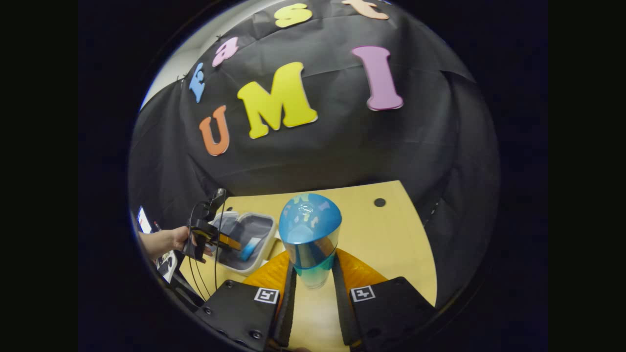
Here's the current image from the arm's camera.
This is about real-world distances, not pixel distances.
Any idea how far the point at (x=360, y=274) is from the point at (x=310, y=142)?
Roughly 66.4cm.
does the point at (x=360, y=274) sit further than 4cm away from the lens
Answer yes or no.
yes
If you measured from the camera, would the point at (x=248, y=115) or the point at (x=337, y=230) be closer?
It looks like the point at (x=337, y=230) is nearer.
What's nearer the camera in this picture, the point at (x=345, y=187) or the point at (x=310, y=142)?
The point at (x=310, y=142) sits closer.
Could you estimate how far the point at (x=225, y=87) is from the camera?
Maybe 60.1cm.
